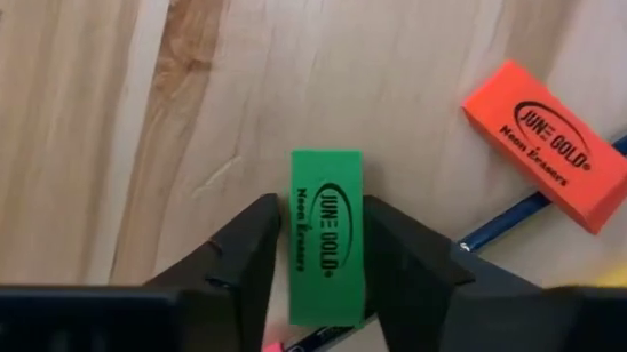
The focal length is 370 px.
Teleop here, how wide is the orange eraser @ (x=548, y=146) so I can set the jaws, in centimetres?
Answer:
2 centimetres
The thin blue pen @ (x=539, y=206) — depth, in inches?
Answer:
4 inches
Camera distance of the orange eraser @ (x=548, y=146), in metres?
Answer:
0.10 metres
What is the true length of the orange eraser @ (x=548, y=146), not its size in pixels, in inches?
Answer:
2 inches
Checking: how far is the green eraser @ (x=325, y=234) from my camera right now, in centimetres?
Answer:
10 centimetres
